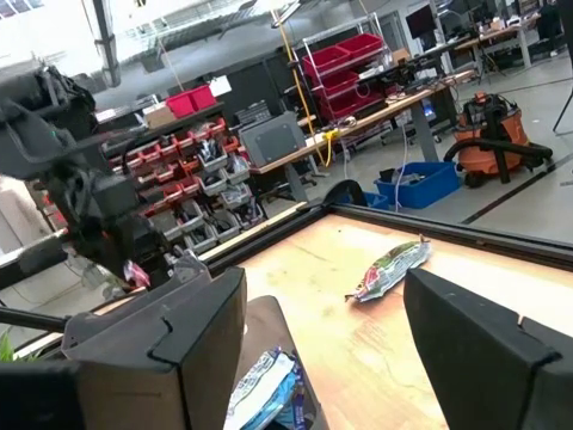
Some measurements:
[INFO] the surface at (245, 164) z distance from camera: 240.6 centimetres
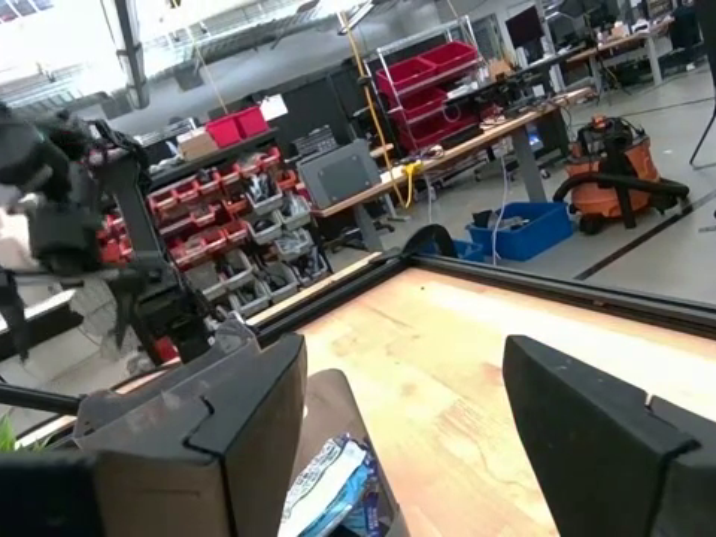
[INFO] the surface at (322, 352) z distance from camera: 63.8 centimetres
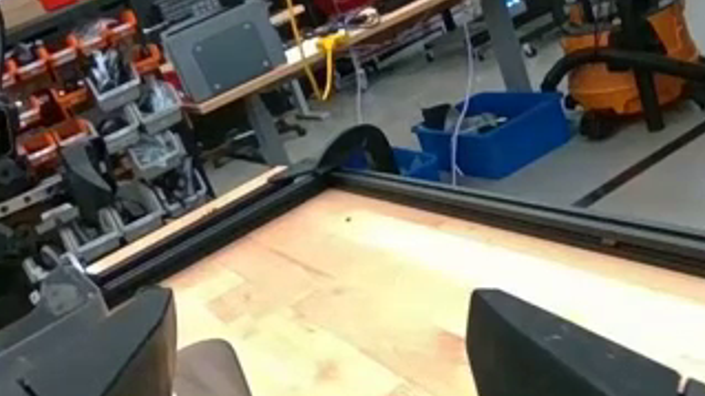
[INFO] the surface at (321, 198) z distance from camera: 79.7 centimetres
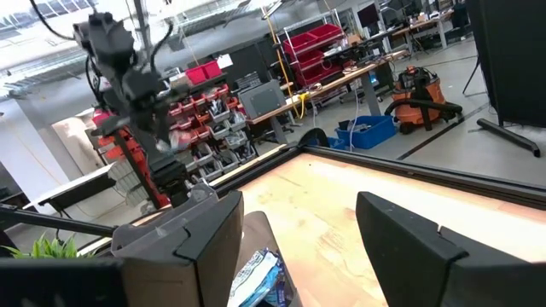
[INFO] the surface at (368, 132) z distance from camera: 278.0 centimetres
